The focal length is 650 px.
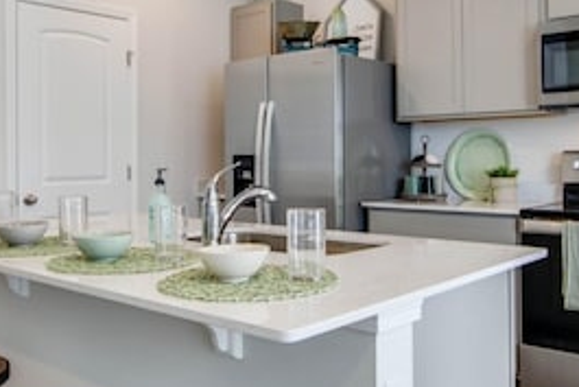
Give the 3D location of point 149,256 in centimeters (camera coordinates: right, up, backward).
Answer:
(-37, -17, -178)

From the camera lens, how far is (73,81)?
392cm

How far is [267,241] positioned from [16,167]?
2.03m

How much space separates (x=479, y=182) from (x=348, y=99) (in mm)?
946

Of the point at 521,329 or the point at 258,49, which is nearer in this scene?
the point at 521,329

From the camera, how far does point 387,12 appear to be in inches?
164

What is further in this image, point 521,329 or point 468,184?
point 468,184

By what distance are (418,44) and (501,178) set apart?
0.92 meters

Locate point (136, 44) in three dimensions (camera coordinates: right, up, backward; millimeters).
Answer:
(-991, 979, -4230)

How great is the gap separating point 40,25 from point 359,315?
328 centimetres

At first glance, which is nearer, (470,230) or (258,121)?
(470,230)

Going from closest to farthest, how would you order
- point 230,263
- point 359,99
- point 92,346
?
1. point 230,263
2. point 92,346
3. point 359,99

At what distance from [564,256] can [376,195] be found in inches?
48.7

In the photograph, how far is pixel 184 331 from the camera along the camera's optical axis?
1595mm

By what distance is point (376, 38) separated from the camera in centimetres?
413

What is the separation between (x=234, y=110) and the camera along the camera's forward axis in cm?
419

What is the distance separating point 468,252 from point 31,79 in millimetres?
2892

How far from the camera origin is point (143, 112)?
4.30 m

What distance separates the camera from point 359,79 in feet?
12.1

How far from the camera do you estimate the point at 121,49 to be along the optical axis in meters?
4.15

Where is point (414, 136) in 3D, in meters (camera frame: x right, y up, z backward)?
(0.81, 0.37, -4.14)

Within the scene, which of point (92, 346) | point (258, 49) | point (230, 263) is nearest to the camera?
point (230, 263)

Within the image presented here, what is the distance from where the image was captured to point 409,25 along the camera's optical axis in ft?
12.4
